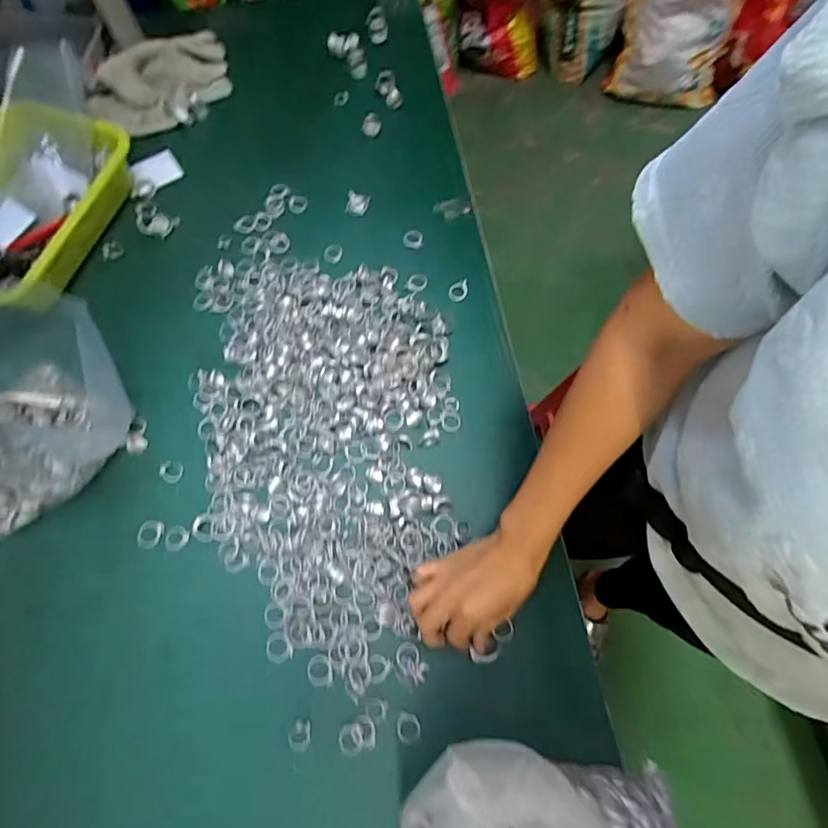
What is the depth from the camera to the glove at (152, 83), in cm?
75.1
